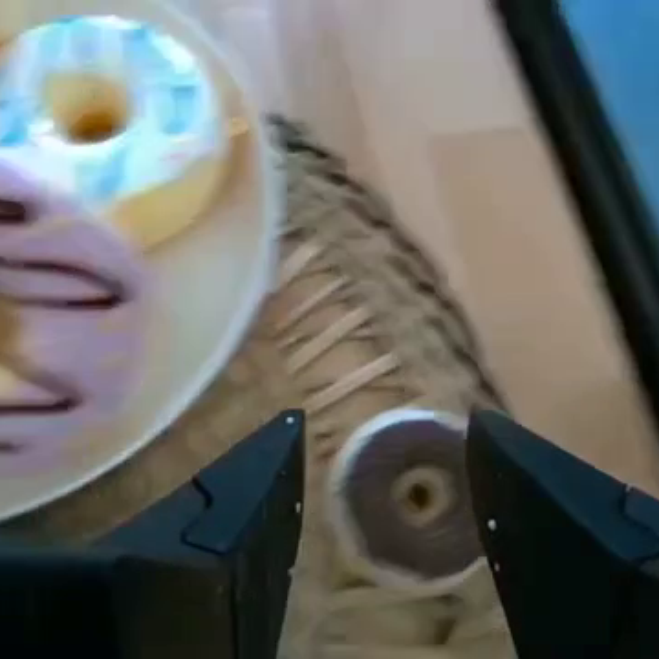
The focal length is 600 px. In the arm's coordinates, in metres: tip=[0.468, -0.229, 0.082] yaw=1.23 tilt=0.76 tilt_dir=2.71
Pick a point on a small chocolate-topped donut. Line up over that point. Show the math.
Small chocolate-topped donut: pixel (407, 498)
Going straight down, the gripper lands at: (342, 486)
Gap right in the image ≈ 0.017 m
Gap up in the image ≈ -0.003 m
Image right, in the arm's axes = (cos(yaw), sin(yaw)) = (cos(1.23), sin(1.23)) = (0.334, 0.942)
Image up, in the arm's axes = (-sin(yaw), cos(yaw)) = (-0.942, 0.334)
Move = gap right × image right + gap up × image up = 0.017 × (0.334, 0.942) + (-0.003) × (-0.942, 0.334) = (0.009, 0.015) m
Target = tip + move = (0.468, -0.229) + (0.009, 0.015) = (0.477, -0.214) m
Distance to move = √(0.009² + 0.015²) = 0.017 m
Lined up before moving (within 0.02 m)? 0.017 < 0.02, so yes
